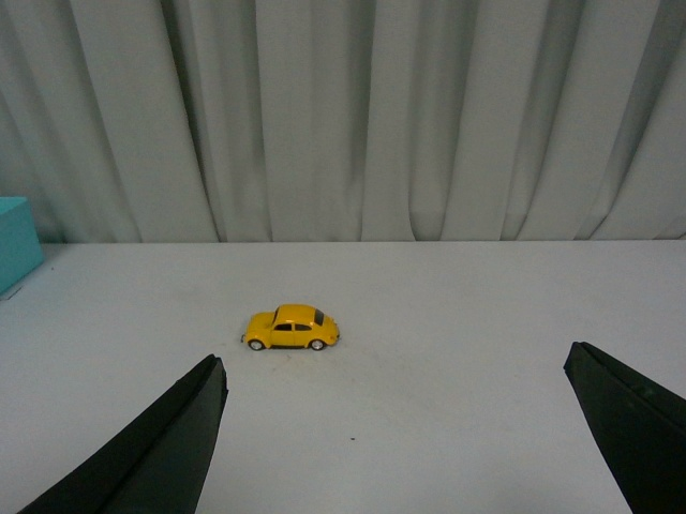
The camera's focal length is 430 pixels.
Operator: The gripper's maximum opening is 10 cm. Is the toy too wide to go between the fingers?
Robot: nope
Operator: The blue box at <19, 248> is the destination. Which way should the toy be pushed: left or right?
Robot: left
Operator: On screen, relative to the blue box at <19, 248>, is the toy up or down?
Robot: down
